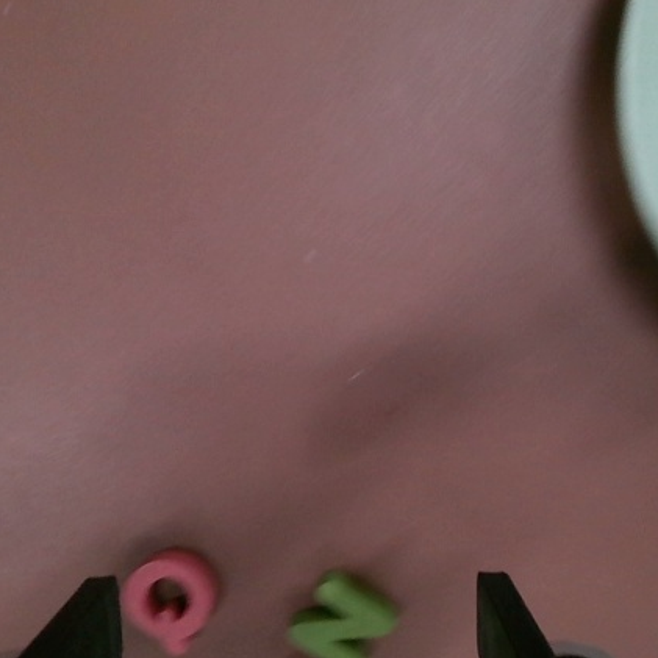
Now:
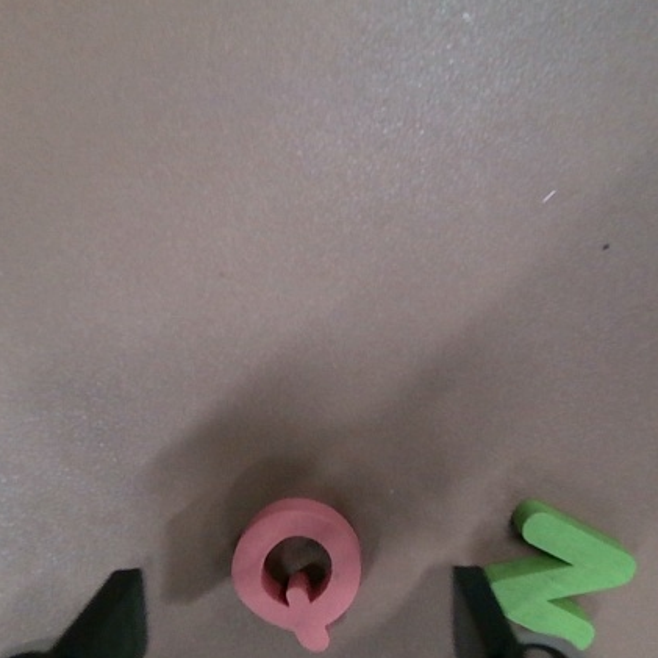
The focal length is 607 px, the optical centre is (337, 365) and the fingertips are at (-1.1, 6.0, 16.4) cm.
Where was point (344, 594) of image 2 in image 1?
[198, 619]
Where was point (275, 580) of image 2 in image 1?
[153, 604]
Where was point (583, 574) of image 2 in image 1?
[357, 625]
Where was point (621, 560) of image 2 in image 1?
[385, 617]
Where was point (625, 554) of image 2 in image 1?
[391, 613]
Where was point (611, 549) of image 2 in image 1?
[380, 609]
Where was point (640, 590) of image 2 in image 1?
[401, 638]
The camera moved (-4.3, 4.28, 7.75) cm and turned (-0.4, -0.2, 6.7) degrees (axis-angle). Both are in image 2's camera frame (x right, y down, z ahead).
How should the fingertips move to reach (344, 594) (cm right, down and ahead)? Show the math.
Match in image 1: (198, 619)
Lens distortion: small
Without the rotation = (198, 619) rotated by (0.4, 0.2, -6.7) degrees = (231, 628)
Parallax in x = 231 − 344 = -113 px
Pixels from centre = 231 − 337 = -106 px
Depth = (focal length × move right − pixels from centre × move ahead) ÷ parallax = (607 × (-4.3) − (-106) × 7.75) ÷ (-113) = (-2610.1 − (-821.5)) ÷ (-113) = -1788.6 ÷ (-113) = 15.8 cm
Right of the camera = (x − centre x) × depth ÷ focal length = (344 − 337) × 15.8 ÷ 607 = 0.2 cm
Down from the camera = (y − centre y) × depth ÷ focal length = (594 − 365) × 15.8 ÷ 607 = 6.0 cm
Offset = (right, down, depth) − fingertips = (0.2, 6.0, 15.8) − (-1.1, 6.0, 16.4) = (1.3, 0.0, -0.6) cm
Between the fingers? yes
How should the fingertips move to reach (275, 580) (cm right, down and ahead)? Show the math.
Match in image 1: (153, 604)
Lens distortion: small
Without the rotation = (153, 604) rotated by (0.4, 0.2, -6.7) degrees = (185, 619)
Parallax in x = 185 − 275 = -90 px
Pixels from centre = 185 − 337 = -152 px
Depth = (focal length × move right − pixels from centre × move ahead) ÷ parallax = (607 × (-4.3) − (-152) × 7.75) ÷ (-90) = (-2610.1 − (-1178)) ÷ (-90) = -1432.1 ÷ (-90) = 15.9 cm
Right of the camera = (x − centre x) × depth ÷ focal length = (275 − 337) × 15.9 ÷ 607 = -1.6 cm
Down from the camera = (y − centre y) × depth ÷ focal length = (580 − 365) × 15.9 ÷ 607 = 5.6 cm
Offset = (right, down, depth) − fingertips = (-1.6, 5.6, 15.9) − (-1.1, 6.0, 16.4) = (-0.5, -0.4, -0.5) cm
Between the fingers? yes
